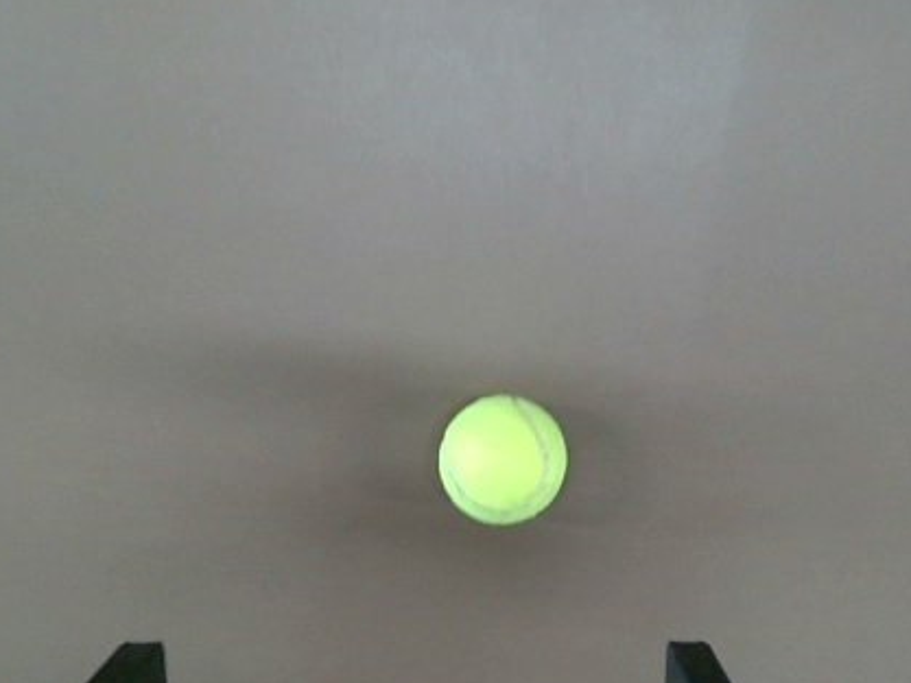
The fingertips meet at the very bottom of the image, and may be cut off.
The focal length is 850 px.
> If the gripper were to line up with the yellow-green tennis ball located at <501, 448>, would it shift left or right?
Right
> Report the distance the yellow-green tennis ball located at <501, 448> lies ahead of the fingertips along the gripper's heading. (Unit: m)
0.258 m
